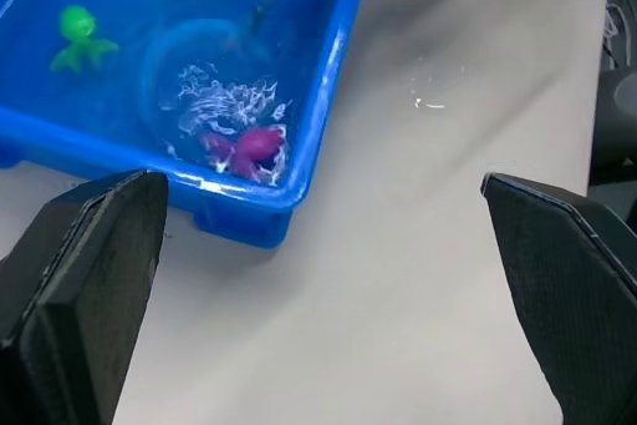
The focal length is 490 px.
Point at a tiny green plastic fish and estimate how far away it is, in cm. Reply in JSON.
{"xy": [77, 24], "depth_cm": 24.3}
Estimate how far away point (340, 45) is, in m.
0.212
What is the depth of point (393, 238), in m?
0.261
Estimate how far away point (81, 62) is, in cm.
24.8
